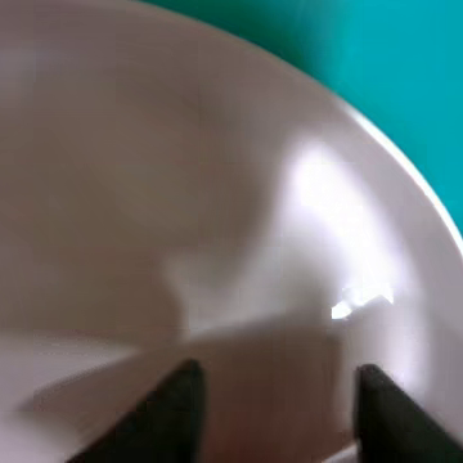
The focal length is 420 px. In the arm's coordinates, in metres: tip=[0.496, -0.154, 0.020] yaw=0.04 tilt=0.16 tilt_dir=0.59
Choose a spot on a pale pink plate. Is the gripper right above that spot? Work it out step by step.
Pale pink plate: pixel (62, 167)
Going straight down, the gripper lands at: (272, 353)
Offset right in the image ≈ -0.041 m
Offset up in the image ≈ 0.048 m
Image right, in the arm's axes = (cos(yaw), sin(yaw)) = (cos(0.04), sin(0.04)) = (0.999, 0.040)
Image up, in the arm's axes = (-sin(yaw), cos(yaw)) = (-0.040, 0.999)
Move = offset right · image right + offset up · image up = -0.041 · (0.999, 0.040) + 0.048 · (-0.040, 0.999) = (-0.043, 0.046) m
Goal = tip + move = (0.496, -0.154) + (-0.043, 0.046) = (0.453, -0.108) m
Distance to move = √((-0.043)² + 0.046²) = 0.063 m
Lined up (within 0.02 m)? 0.063 ≥ 0.02, so no
